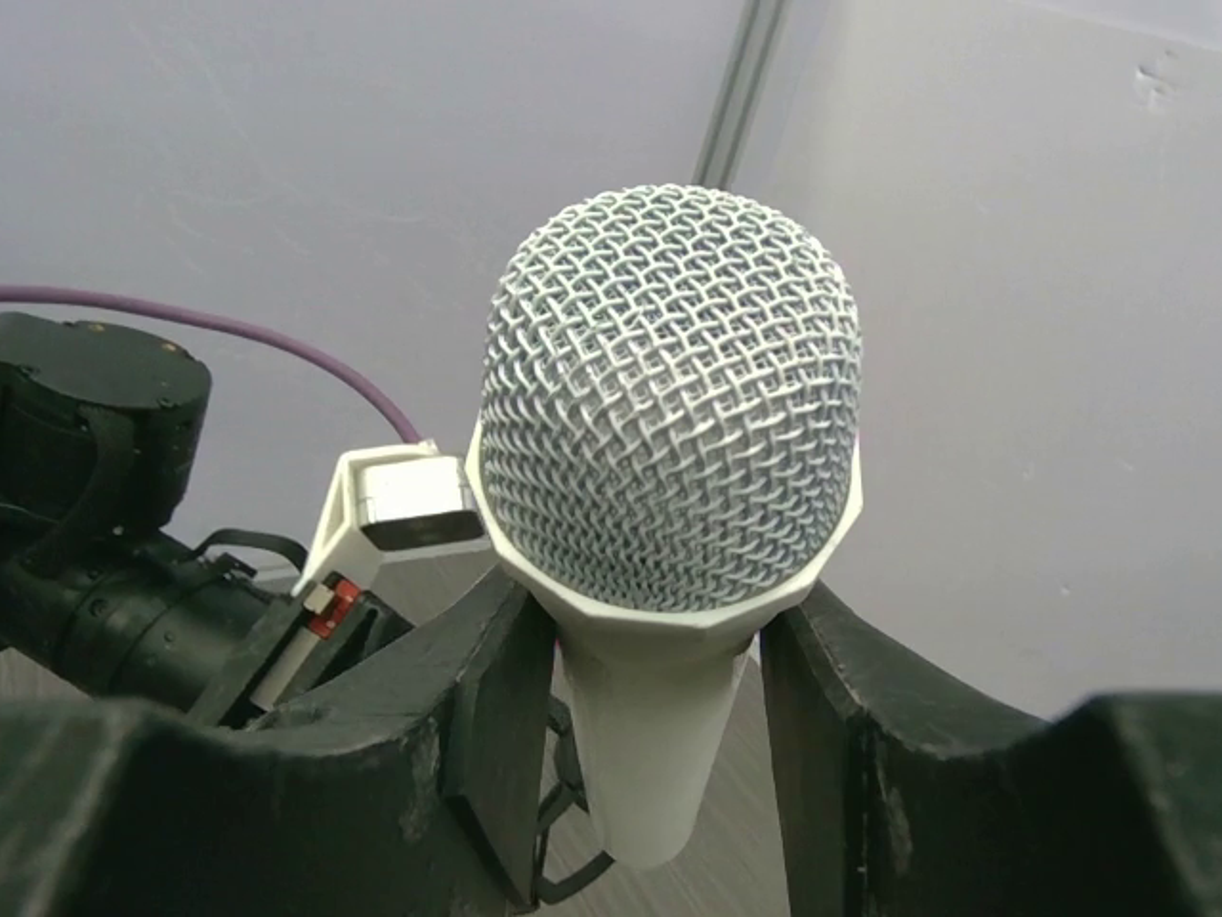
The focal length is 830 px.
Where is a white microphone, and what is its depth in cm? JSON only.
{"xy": [673, 459], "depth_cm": 8.4}
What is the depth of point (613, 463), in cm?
8.5
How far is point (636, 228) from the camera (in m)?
0.088
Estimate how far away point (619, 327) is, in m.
0.083
